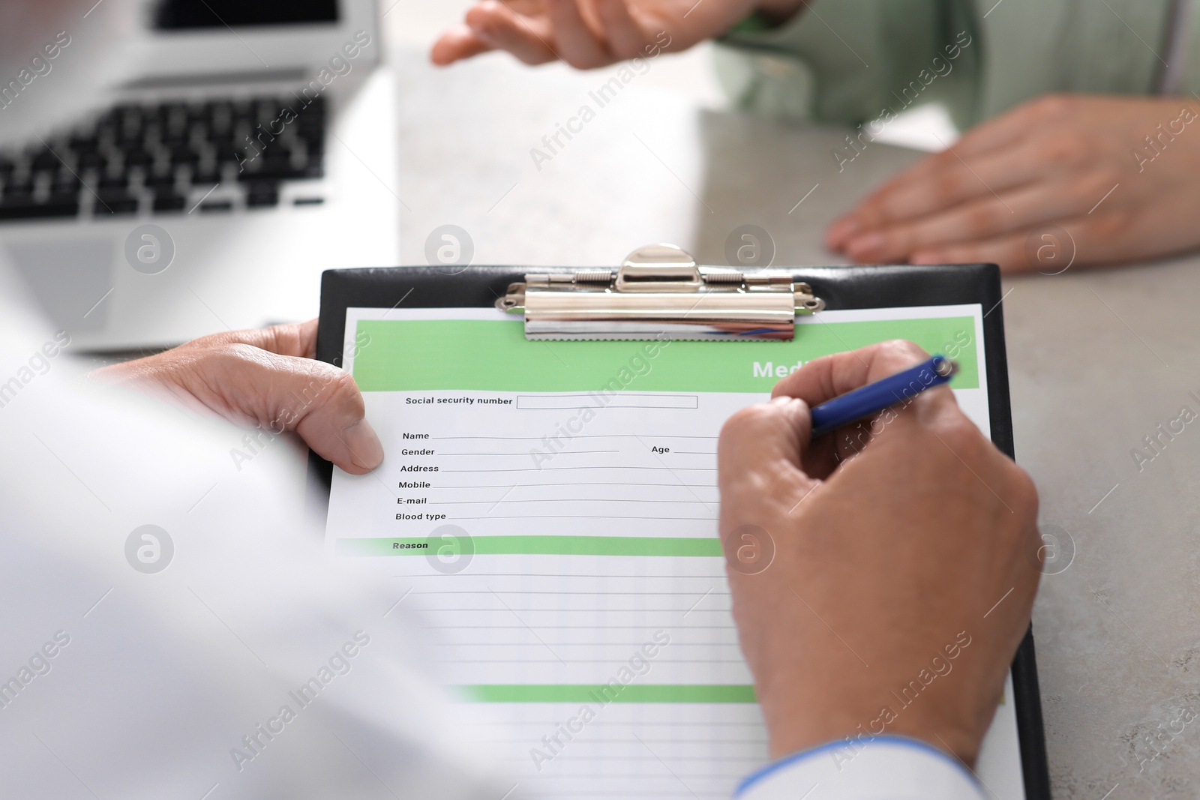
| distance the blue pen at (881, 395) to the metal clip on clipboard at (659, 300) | 8.7 cm |
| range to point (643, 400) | 40.2 cm |
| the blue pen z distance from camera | 36.1 cm |
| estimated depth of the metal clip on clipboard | 41.2 cm |
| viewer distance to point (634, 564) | 37.8 cm |
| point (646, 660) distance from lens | 36.6 cm |
